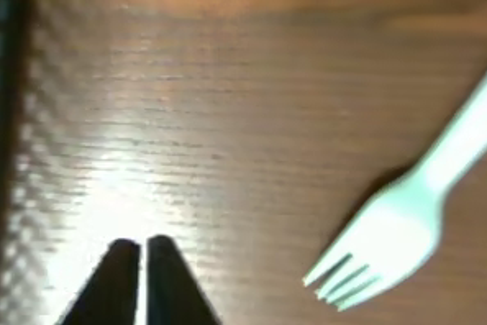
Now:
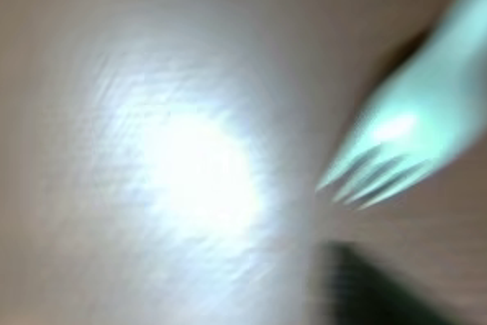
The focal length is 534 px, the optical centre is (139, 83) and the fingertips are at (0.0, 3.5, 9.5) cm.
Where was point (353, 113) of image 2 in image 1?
[343, 223]
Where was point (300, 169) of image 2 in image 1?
[291, 268]
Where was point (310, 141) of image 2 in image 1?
[303, 243]
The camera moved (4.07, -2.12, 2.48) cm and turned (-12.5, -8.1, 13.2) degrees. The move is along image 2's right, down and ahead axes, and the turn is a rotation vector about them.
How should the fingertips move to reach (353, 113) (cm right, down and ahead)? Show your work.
Same point in image 1: (343, 223)
Lens distortion: small
With the camera's turn undone = (343, 223) rotated by (12.5, 8.1, -13.2) degrees = (443, 49)
Shift in x = 443 - 353 = 90 px
Pixels from centre = 443 - 139 = 304 px
Depth = (focal length * move right - pixels from centre * move ahead) / shift = (534 * 4.07 - 304 * 2.48) / 90 = (2173.38 - 753.92) / 90 = 1419.46 / 90 = 15.8 cm
Right of the camera = (x - centre x) * depth / focal length = (353 - 139) * 15.8 / 534 = 6.3 cm
Down from the camera = (y - centre y) * depth / focal length = (113 - 83) * 15.8 / 534 = 0.9 cm
From the fingertips = (right, down, depth) - fingertips = (6.3, 0.9, 15.8) - (0.0, 3.5, 9.5) = (6.3, -2.6, 6.3) cm
Between the fingers? no
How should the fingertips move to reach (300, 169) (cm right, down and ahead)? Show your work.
Same point in image 1: (291, 268)
Lens distortion: small
With the camera's turn undone = (291, 268) rotated by (12.5, 8.1, -13.2) degrees = (394, 104)
Shift in x = 394 - 300 = 94 px
Pixels from centre = 394 - 139 = 255 px
Depth = (focal length * move right - pixels from centre * move ahead) / shift = (534 * 4.07 - 255 * 2.48) / 94 = (2173.38 - 632.4) / 94 = 1540.98 / 94 = 16.4 cm
Right of the camera = (x - centre x) * depth / focal length = (300 - 139) * 16.4 / 534 = 4.9 cm
Down from the camera = (y - centre y) * depth / focal length = (169 - 83) * 16.4 / 534 = 2.6 cm
From the fingertips = (right, down, depth) - fingertips = (4.9, 2.6, 16.4) - (0.0, 3.5, 9.5) = (4.9, -0.9, 6.9) cm
Between the fingers? no
